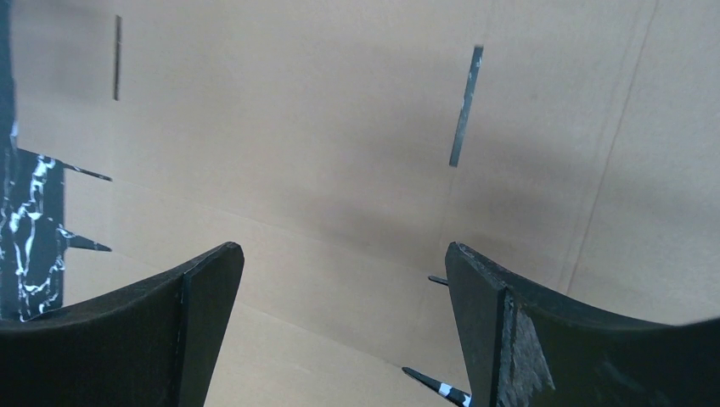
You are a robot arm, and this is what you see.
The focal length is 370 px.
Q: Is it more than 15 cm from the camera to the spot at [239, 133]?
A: yes
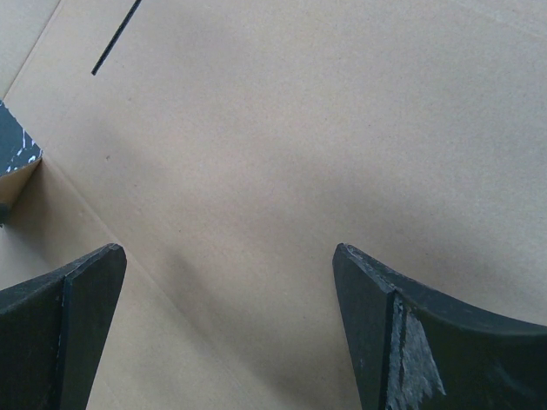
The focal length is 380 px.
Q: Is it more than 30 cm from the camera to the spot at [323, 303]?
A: no
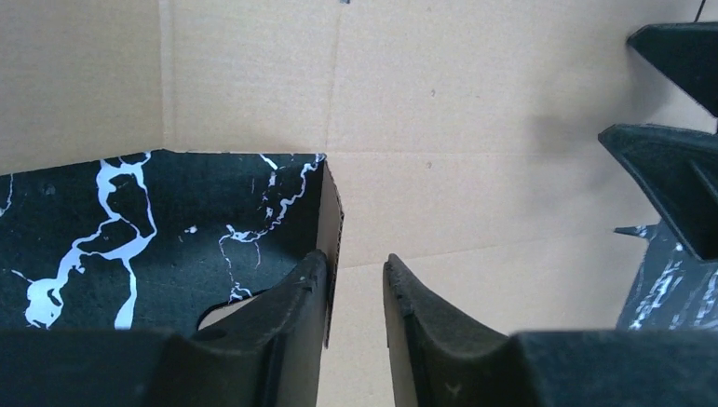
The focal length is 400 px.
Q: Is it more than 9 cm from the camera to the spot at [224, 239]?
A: yes
